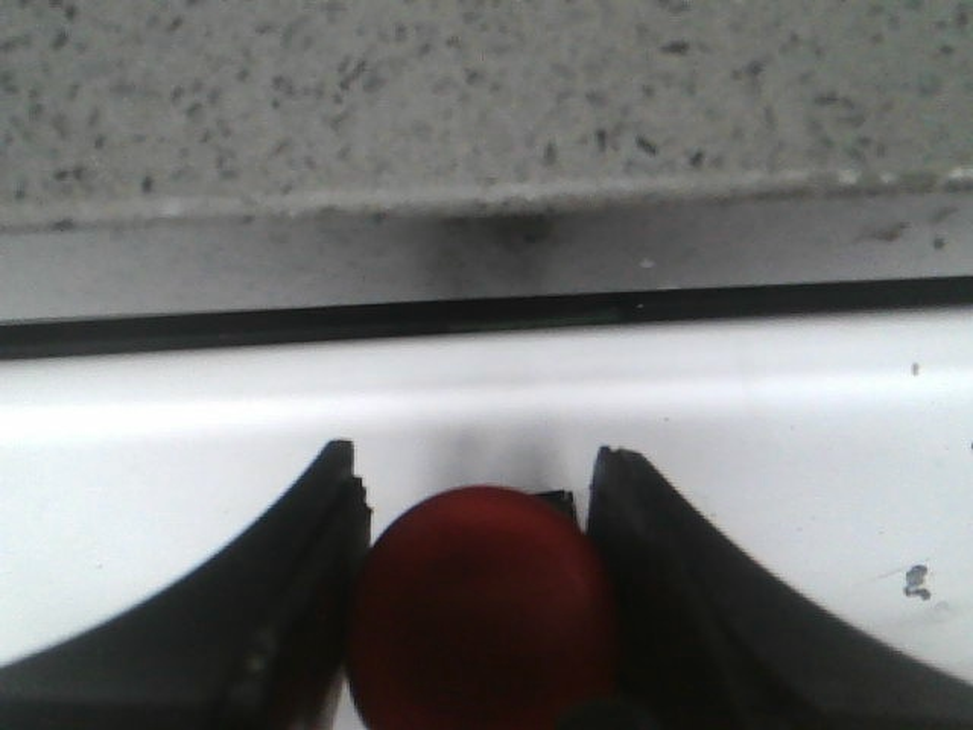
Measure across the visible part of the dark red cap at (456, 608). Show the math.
True span: about 3.5 cm
Edges: (353, 608), (611, 608)
Apparent span = 611 - 353 = 258 px
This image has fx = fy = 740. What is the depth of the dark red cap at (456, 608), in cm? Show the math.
Depth = focal length * true span / apparent span = 740 * 3.5 / 258 = 10.0 cm
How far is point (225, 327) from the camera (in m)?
0.19
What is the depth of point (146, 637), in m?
0.07
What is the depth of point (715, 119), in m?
0.10
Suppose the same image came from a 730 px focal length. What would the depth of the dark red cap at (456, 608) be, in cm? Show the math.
Depth = focal length * true span / apparent span = 730 * 3.5 / 258 = 9.9 cm
